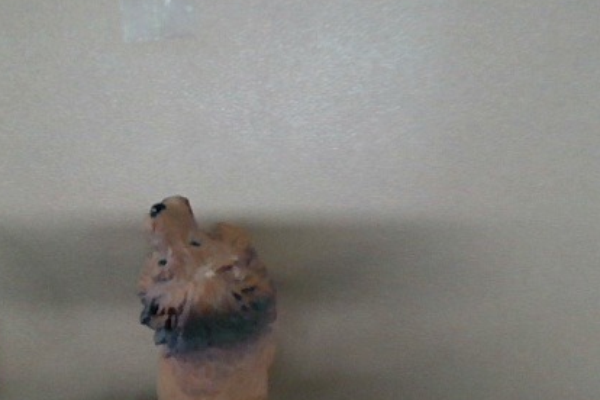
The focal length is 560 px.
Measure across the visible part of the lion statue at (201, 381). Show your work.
Actual size ≈ 2.8 cm
Edges: (157, 386), (266, 376)
Apparent size = √((266 - 157)² + (386 - 376)²) = 109 px
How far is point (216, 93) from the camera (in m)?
0.19
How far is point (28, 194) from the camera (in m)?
0.19
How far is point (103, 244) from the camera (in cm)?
19.5
